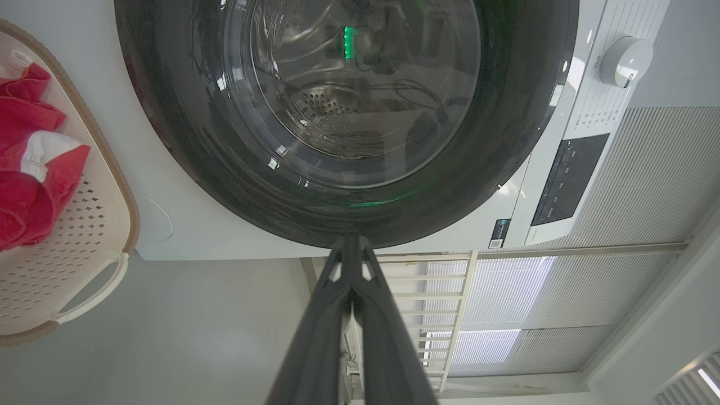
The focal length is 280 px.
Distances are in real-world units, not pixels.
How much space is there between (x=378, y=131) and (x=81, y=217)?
0.46m

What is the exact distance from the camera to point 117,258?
39.0 cm

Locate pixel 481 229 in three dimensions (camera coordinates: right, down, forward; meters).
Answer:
(0.188, 0.021, 0.426)

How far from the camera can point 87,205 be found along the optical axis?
37.7 centimetres

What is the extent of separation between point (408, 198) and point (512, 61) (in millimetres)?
216

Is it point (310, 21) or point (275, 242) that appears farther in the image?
point (275, 242)

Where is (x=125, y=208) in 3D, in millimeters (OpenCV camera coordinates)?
(-348, -10, 389)

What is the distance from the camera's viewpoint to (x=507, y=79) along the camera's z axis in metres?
0.31

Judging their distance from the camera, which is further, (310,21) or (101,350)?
(101,350)

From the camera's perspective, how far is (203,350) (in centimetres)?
78.7

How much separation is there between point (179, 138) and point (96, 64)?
0.530ft

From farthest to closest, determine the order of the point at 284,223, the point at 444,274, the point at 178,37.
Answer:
the point at 444,274
the point at 284,223
the point at 178,37

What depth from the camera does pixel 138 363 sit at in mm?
559

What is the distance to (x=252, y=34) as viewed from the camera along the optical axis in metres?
0.33

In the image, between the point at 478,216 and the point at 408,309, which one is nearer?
the point at 478,216

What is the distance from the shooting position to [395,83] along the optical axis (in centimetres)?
36.9

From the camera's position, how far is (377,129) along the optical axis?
1.328ft

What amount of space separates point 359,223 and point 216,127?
0.24m

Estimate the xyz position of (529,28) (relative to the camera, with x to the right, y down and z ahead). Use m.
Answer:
(0.174, -0.194, 0.273)

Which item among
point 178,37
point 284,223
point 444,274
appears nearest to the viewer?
point 178,37

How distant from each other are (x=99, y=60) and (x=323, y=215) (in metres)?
0.37

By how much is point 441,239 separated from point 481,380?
8.741 feet

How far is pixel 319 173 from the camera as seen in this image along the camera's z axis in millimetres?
433
